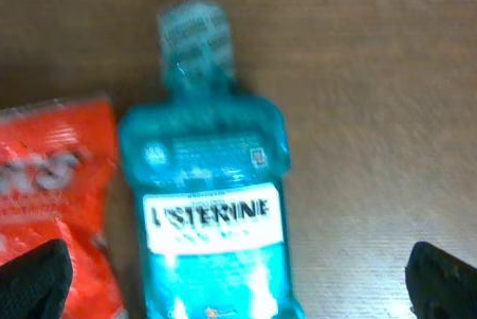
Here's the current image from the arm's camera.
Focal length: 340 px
Quick one: fingertip distance to the packet seen at 8,172? [cm] Number only. -> 11.8
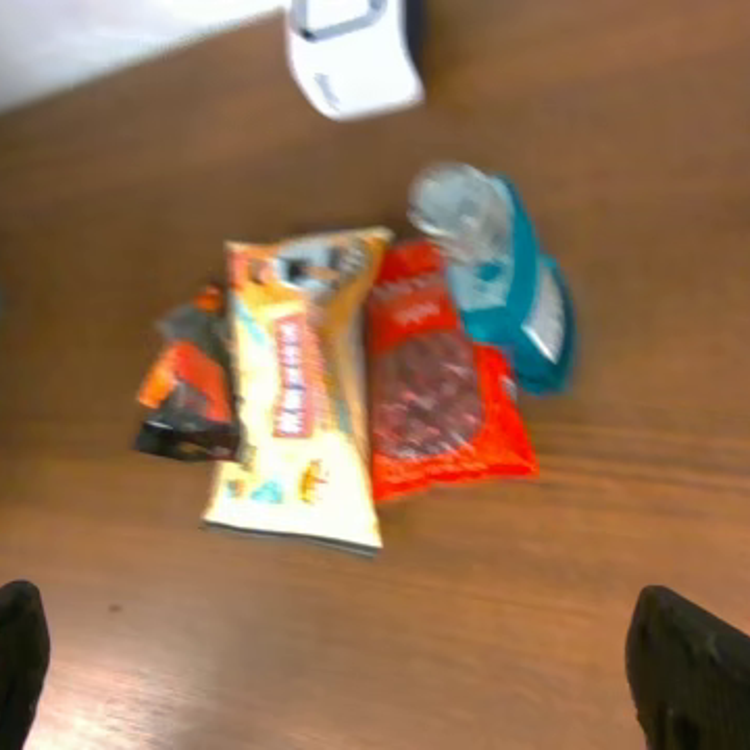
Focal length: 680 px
Quick one: fingertip distance to the yellow snack bag seen at 294,488? [cm] Number only. -> 34.6
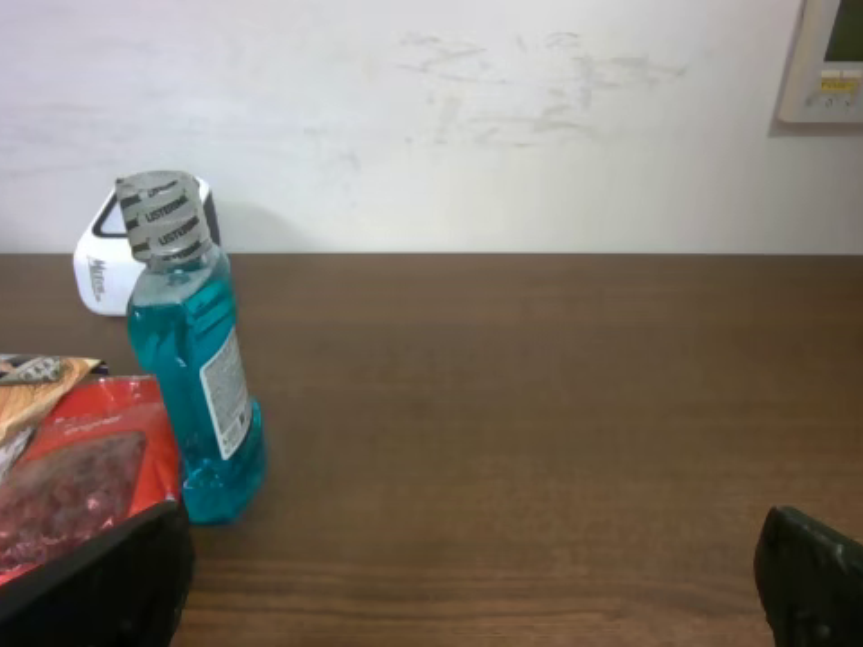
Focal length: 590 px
Quick one: fingertip distance to the red snack packet seen at 94,473? [cm] Number only. -> 27.1
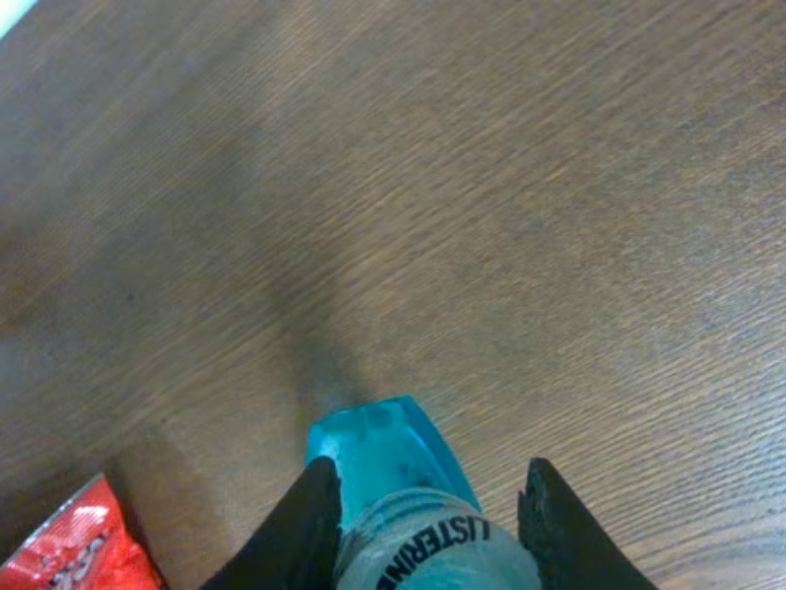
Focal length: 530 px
Quick one: fingertip distance to the red snack packet seen at 79,554? [cm] Number only. -> 25.0
